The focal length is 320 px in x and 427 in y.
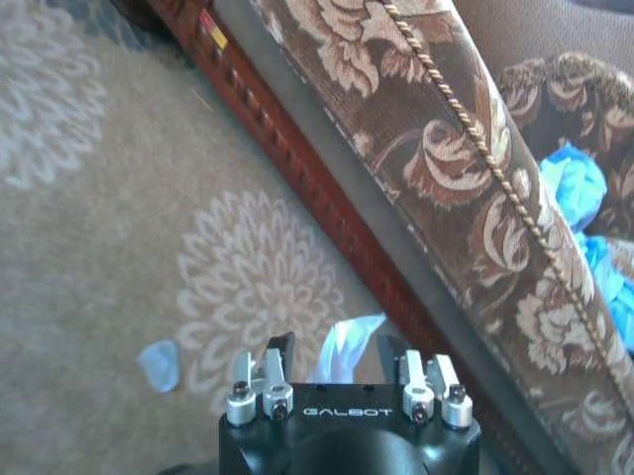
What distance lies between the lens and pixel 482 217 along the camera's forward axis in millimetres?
564

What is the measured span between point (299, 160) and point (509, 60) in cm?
96.8

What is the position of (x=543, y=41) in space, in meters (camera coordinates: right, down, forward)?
(0.810, -0.544, 1.167)

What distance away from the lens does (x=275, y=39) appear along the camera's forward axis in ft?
1.675

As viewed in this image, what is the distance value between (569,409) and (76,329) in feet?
3.105

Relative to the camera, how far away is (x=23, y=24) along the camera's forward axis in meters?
0.498

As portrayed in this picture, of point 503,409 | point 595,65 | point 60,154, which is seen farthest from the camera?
point 595,65

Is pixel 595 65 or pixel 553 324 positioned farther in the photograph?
pixel 595 65

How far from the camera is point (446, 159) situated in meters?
0.533

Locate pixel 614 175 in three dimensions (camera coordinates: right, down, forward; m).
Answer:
(1.007, -0.164, 1.098)

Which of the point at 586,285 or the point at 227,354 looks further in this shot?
the point at 586,285

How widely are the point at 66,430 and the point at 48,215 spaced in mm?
215

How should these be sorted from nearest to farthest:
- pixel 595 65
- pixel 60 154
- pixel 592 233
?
pixel 60 154
pixel 595 65
pixel 592 233

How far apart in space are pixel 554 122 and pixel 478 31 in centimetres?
35.6

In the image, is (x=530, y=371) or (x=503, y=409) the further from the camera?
(x=503, y=409)

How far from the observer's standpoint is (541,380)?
691 mm

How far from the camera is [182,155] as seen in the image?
2.042 ft

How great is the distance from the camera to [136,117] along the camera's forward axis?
58.1 cm

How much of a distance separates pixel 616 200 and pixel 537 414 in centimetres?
78.2

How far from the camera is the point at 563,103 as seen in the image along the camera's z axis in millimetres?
1011

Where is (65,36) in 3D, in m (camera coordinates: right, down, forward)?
(-0.432, -0.258, 0.541)

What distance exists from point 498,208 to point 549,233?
0.119m

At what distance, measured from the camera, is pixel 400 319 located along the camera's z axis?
0.790 meters
